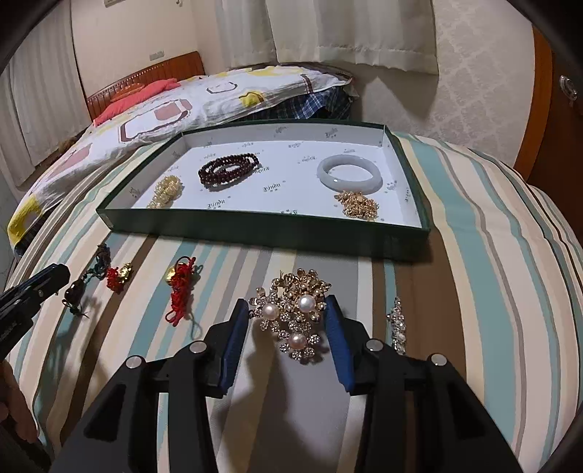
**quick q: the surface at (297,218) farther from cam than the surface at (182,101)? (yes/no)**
no

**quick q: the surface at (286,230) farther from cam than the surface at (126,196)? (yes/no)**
no

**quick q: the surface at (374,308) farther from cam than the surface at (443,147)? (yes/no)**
no

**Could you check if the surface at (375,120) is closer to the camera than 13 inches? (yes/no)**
no

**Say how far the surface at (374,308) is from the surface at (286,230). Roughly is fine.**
3 inches

